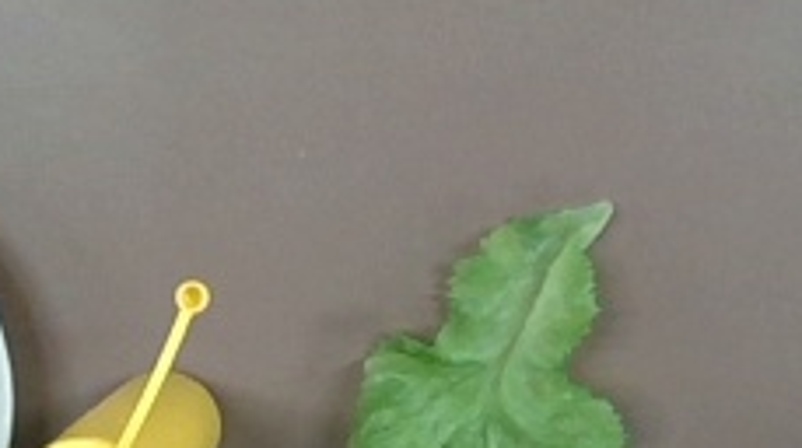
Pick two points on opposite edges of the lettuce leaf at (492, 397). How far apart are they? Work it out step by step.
True size ~ 9.2 cm
Edges: (359, 406), (590, 392)
Size in pixels = sqrt((590 - 359)**2 + (406 - 392)**2) = 231 px
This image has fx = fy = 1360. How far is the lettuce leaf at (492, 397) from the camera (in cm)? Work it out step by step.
Depth = focal length * true size / size in pixels = 1360 * 9.2 / 231 = 54.2 cm
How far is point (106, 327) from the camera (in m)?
0.560
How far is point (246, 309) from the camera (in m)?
0.559
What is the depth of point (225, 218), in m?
0.553
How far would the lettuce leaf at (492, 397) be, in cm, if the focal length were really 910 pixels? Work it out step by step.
Depth = focal length * true size / size in pixels = 910 * 9.2 / 231 = 36.2 cm
